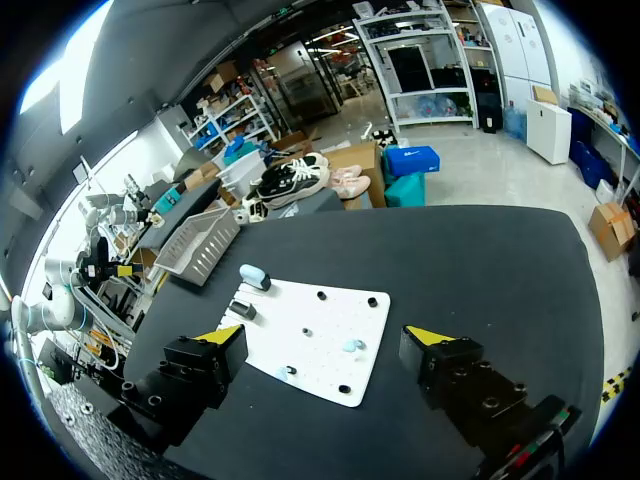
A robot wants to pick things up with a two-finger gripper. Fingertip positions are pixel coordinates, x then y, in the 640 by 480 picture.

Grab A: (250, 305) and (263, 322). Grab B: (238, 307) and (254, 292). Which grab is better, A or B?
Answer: A

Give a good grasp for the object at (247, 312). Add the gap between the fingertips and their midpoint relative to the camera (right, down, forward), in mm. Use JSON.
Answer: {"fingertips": [[246, 324], [263, 307]], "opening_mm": 44, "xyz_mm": [-117, 110, 332]}

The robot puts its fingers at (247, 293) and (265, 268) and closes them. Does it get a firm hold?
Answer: Yes

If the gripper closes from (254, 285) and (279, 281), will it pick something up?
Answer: No

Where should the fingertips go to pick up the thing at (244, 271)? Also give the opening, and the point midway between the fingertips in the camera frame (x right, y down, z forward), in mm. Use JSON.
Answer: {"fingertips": [[250, 293], [266, 269]], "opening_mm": 54, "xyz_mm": [-120, 55, 371]}

